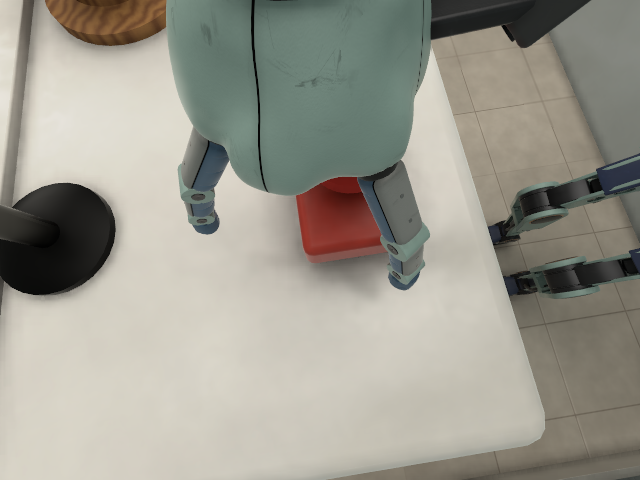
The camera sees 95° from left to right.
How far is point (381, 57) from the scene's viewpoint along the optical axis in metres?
0.074

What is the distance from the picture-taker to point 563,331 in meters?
1.053

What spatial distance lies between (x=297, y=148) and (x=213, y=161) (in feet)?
0.214

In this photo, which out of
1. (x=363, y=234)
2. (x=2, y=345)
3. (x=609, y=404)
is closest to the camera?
(x=363, y=234)

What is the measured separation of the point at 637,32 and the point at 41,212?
5.618 ft

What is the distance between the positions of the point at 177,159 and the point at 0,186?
0.169 m

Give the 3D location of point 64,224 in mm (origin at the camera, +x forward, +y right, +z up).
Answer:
(274, -239, 14)

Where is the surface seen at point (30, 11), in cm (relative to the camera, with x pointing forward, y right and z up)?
(35.2, -34.8, 27.5)

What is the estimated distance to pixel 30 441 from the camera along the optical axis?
0.797 feet

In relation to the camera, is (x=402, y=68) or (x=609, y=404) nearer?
(x=402, y=68)

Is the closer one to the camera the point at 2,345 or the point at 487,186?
the point at 2,345

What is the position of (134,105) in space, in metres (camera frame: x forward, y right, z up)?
(0.320, -0.203, 0.147)

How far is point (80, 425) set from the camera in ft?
0.804

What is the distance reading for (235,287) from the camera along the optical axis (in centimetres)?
27.0

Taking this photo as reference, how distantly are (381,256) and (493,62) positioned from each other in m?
1.534

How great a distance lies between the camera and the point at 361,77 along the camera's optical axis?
0.073 meters

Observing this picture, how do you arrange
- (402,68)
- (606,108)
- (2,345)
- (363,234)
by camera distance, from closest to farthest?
1. (402,68)
2. (363,234)
3. (2,345)
4. (606,108)

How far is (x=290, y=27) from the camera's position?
0.209 feet

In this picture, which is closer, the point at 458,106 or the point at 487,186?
the point at 487,186

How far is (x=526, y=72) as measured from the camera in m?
1.321

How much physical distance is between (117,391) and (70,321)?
0.257 feet

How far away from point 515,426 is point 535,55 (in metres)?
1.702

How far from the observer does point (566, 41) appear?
1287 millimetres
